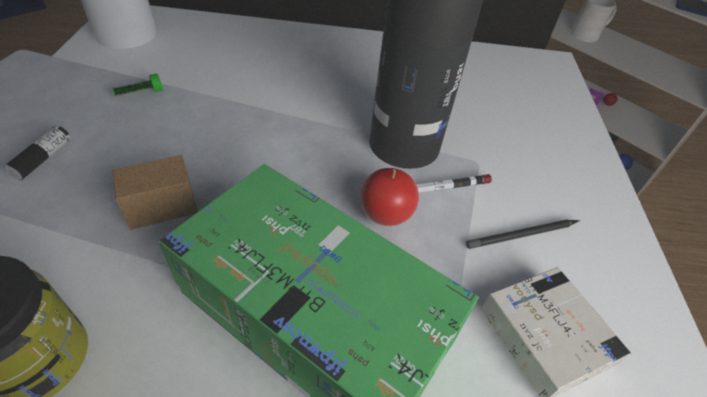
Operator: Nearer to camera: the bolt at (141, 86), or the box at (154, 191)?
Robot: The box
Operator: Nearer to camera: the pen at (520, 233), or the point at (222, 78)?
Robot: The pen at (520, 233)
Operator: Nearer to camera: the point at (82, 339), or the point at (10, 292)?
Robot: The point at (10, 292)
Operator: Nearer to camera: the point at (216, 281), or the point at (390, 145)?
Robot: The point at (216, 281)
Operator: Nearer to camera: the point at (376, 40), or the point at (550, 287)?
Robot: The point at (550, 287)
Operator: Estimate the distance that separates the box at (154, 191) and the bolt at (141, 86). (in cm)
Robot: 22.6cm
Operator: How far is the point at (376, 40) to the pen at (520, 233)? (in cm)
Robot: 41.4cm
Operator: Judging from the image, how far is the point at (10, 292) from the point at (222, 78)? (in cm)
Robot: 40.7cm
